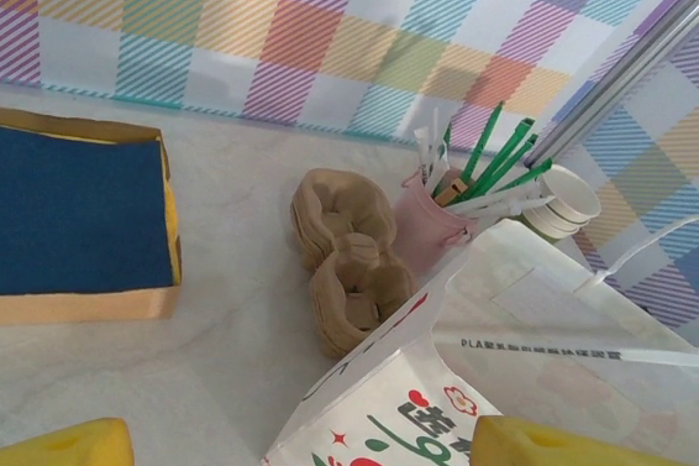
Tapping the straw at (539, 349) on its left edge sends it which way, toward the centre or away from the centre of the image? away from the centre
Would you agree or disagree with calling it a mistake to say the straw at (539, 349) is right of the gripper from the camera's view? disagree
